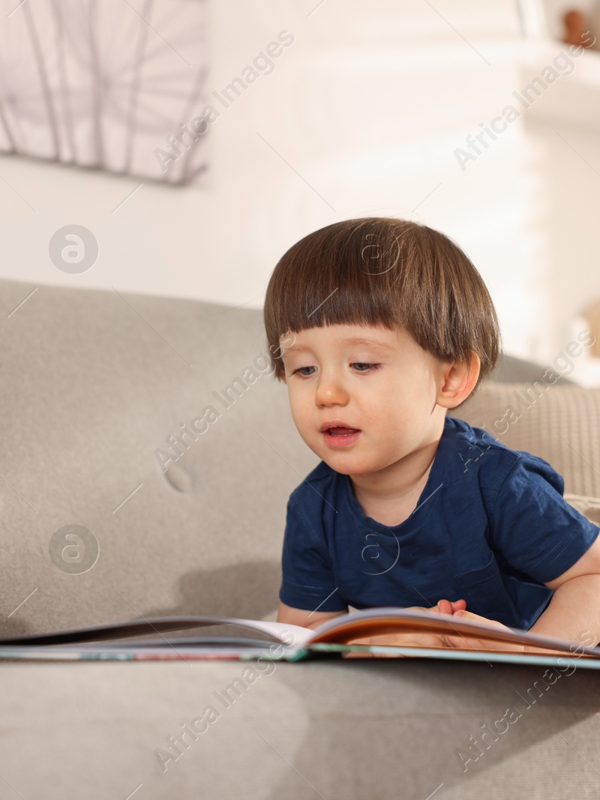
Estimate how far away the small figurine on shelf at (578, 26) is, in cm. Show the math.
Endpoints: (578, 8), (578, 46)
Physical size ~ 13.0 cm
Apparent size = 46 - 8 = 38 px
Focal length ~ 910 px
Distance from the camera = focal length * physical size / apparent size = 910 * 13.0 / 38 = 311.3 cm
